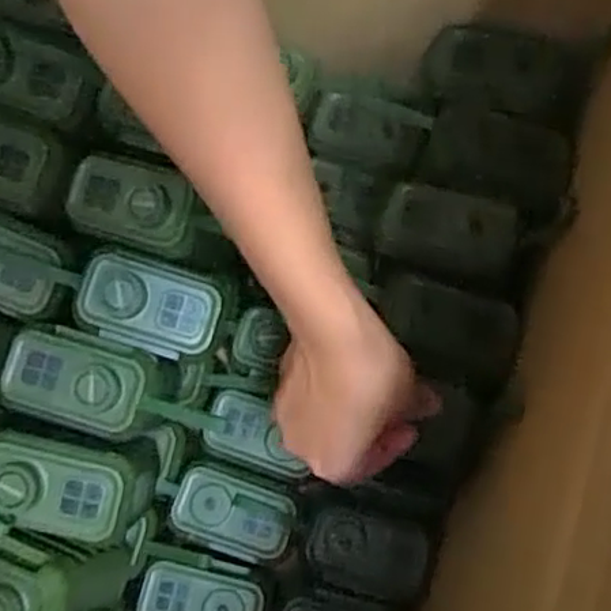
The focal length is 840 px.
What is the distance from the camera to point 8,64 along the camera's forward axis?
0.529 m

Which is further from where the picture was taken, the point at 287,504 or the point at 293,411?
the point at 287,504

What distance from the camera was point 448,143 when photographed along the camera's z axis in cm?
52.9

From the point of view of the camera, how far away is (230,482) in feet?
1.863

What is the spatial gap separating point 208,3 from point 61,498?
30.0 centimetres

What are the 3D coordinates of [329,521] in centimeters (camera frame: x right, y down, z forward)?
(1.7, 14.5, 56.0)

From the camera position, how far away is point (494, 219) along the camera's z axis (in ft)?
1.655

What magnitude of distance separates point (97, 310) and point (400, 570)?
0.830 feet

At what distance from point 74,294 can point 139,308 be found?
45 millimetres

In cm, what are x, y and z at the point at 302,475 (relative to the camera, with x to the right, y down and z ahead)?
(-0.2, 11.6, 57.0)

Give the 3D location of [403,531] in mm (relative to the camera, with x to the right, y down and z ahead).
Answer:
(64, 149, 545)

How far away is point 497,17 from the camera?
524 millimetres

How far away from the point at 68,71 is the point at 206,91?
0.279 meters

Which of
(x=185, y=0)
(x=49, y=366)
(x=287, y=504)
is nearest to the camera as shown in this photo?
(x=185, y=0)

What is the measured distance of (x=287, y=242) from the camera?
1.132ft

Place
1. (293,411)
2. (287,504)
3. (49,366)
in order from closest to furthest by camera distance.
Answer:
(293,411)
(49,366)
(287,504)

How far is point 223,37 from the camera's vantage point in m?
0.292

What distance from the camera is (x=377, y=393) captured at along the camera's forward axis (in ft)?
1.295

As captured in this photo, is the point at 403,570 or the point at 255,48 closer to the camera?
the point at 255,48

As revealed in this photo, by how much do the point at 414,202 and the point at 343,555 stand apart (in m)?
0.237

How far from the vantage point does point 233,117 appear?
0.990 feet

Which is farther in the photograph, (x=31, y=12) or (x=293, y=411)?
(x=31, y=12)

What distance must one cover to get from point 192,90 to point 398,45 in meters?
0.350
